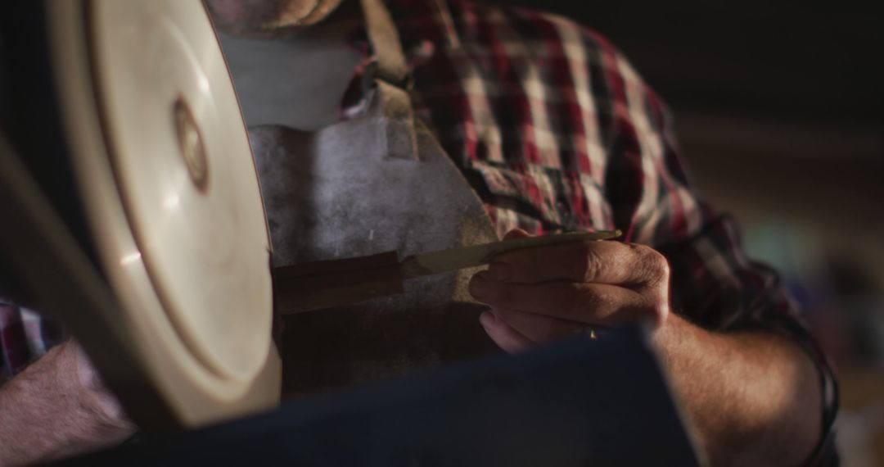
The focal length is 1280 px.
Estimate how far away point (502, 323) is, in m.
0.77
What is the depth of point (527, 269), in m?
0.73
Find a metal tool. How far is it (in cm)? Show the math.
Location: (394, 273)
Opposite edges: (277, 293), (616, 230)
Apparent size = √((616 − 277)² + (293 − 230)²) = 345 px
True size ≈ 20.0 cm
Depth = focal length × true size / apparent size = 1280 × 20.0 / 345 = 74.2 cm
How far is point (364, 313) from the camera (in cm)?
79.2
